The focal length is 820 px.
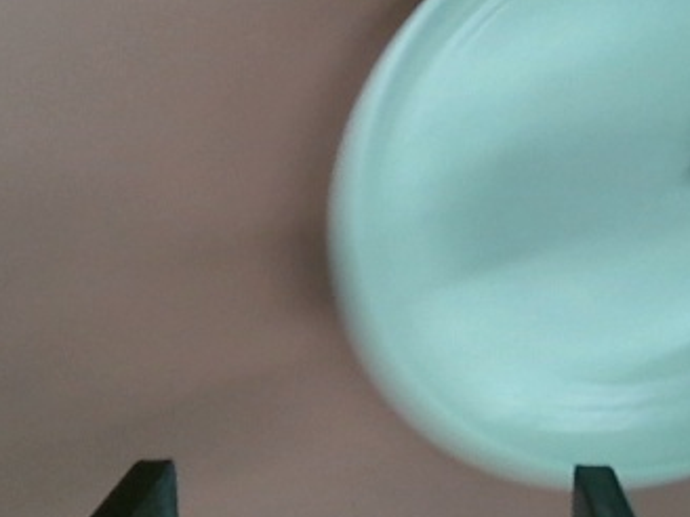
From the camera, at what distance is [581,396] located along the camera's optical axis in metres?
0.284

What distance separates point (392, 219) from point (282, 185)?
1.43 inches

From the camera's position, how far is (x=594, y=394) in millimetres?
284

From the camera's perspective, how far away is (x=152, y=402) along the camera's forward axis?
29.2 cm

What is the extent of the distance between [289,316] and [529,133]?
100 millimetres

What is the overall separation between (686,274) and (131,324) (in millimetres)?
187

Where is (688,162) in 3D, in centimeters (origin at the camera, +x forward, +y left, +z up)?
(25.2, -11.1, 3.1)

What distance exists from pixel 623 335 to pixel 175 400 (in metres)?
0.157

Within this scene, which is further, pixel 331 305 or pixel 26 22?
pixel 331 305

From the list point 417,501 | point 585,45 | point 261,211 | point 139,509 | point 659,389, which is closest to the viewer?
point 139,509

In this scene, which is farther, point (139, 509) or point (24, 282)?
point (24, 282)

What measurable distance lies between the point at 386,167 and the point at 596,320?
0.309 ft

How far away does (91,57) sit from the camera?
24.2 cm

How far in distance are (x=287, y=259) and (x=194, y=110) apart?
5.6cm

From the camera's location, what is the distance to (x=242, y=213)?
26.3cm

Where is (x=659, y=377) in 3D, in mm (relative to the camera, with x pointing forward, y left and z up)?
(284, -112, -43)

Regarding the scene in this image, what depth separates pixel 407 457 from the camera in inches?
11.99

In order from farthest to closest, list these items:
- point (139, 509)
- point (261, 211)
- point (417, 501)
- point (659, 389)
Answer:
point (417, 501) > point (659, 389) > point (261, 211) > point (139, 509)

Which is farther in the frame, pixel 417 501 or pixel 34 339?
pixel 417 501

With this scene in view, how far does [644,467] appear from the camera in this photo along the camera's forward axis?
0.928ft

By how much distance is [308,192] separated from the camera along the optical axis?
10.23 inches

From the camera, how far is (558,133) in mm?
247

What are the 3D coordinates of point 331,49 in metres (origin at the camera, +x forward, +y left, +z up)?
(0.241, 0.004, 0.062)
